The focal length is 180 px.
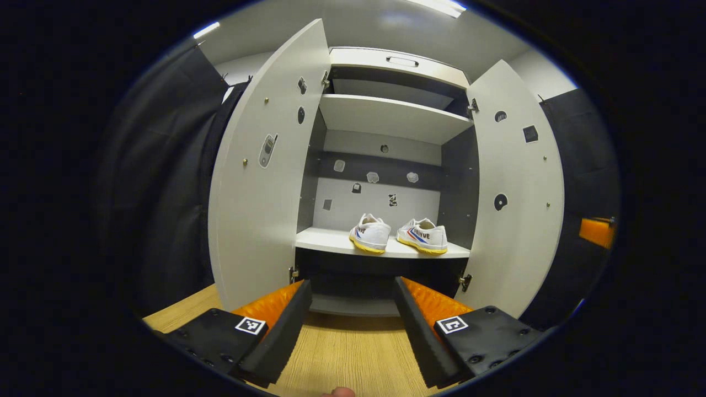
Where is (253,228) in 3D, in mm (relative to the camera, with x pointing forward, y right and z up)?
(207, -131, -39)

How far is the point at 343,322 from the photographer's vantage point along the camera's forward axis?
0.451 metres

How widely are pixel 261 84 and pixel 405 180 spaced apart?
62.2 cm

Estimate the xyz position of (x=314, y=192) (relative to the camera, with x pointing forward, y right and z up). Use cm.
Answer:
(64.5, -14.1, 4.4)

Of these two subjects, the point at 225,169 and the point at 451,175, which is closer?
the point at 225,169

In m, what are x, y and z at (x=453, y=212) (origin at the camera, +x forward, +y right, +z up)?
(0.524, 0.343, -0.038)

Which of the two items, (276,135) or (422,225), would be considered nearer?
(276,135)

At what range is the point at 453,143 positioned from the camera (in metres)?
0.542

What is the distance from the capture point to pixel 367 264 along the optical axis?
63.6 cm

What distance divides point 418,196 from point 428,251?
374mm

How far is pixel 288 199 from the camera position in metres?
0.330

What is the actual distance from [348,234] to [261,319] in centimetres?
52.9

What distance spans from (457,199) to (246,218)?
0.573 meters

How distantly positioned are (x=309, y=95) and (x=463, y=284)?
25.93 inches

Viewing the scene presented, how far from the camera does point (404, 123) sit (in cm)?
54.1

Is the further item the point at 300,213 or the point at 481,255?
the point at 300,213

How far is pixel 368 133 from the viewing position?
673mm

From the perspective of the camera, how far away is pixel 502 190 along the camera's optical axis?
0.920 ft

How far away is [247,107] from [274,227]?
0.219 m

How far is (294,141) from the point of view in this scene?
0.316 m

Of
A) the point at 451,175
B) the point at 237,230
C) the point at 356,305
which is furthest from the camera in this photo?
the point at 451,175

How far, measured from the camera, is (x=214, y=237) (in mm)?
133

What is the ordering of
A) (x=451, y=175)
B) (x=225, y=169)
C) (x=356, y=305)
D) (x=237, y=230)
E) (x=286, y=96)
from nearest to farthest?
1. (x=225, y=169)
2. (x=237, y=230)
3. (x=286, y=96)
4. (x=356, y=305)
5. (x=451, y=175)
